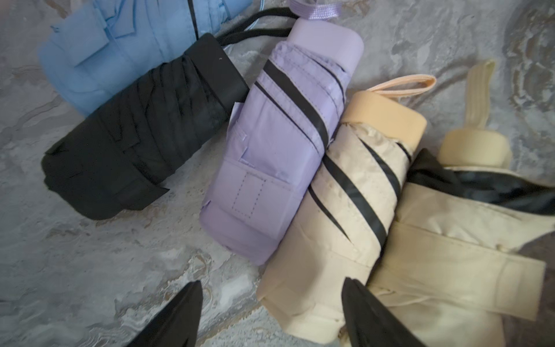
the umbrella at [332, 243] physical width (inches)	2.1
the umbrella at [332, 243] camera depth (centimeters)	11.5
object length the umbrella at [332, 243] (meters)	0.190
